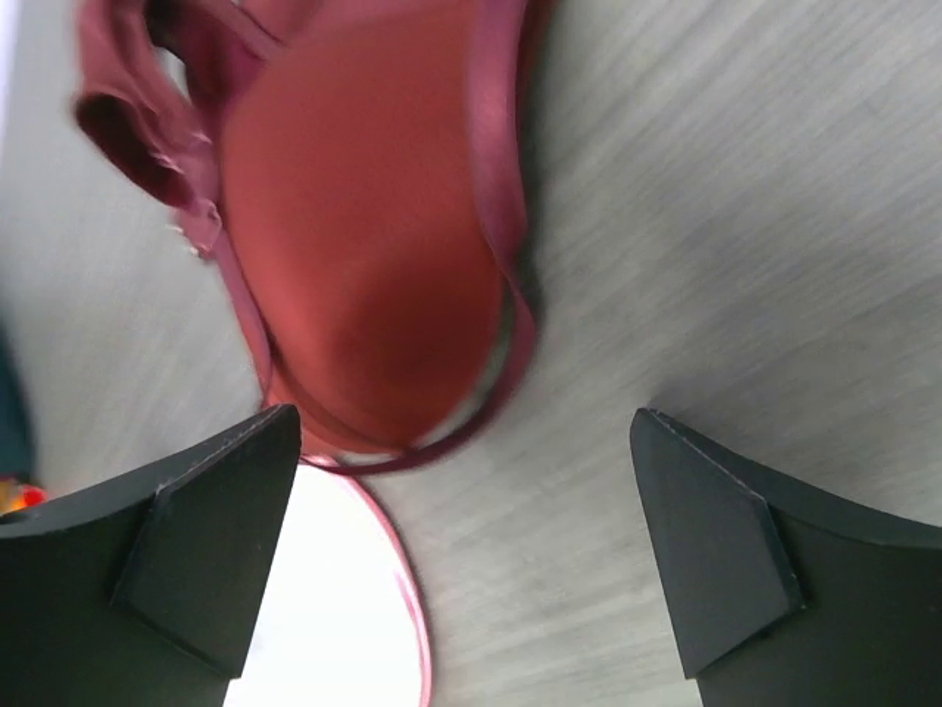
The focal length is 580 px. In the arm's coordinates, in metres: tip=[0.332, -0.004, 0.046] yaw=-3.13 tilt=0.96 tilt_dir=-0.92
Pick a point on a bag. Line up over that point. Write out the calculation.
Bag: pixel (334, 162)
Spot straight below the gripper: (538, 398)
Error right in the picture ≈ -0.036 m
Error up in the picture ≈ 0.067 m
Picture right, in the arm's axes = (cos(yaw), sin(yaw)) = (cos(-3.13), sin(-3.13)) = (-1.000, -0.012)
Picture up, in the arm's axes = (-sin(yaw), cos(yaw)) = (0.012, -1.000)
Move = error right × picture right + error up × picture up = -0.036 × (-1.000, -0.012) + 0.067 × (0.012, -1.000) = (0.037, -0.067) m
Target = tip + move = (0.332, -0.004) + (0.037, -0.067) = (0.369, -0.071) m
Distance to move = √(0.037² + (-0.067)²) = 0.077 m
Lined up before moving (within 0.02 m)? 0.077 ≥ 0.02, so no
